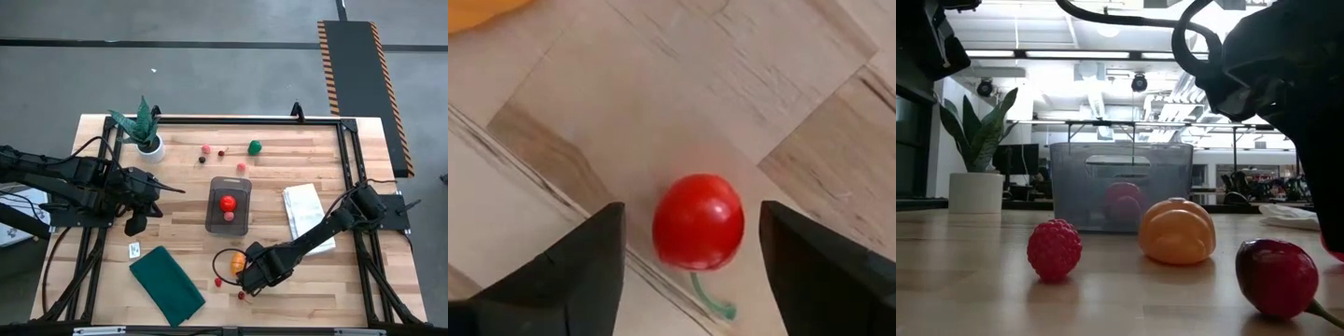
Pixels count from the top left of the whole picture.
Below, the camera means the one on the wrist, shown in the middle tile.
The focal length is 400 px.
what depth is the small red cherry located at (x=698, y=222) at
Answer:
Estimated at 3.8 inches.
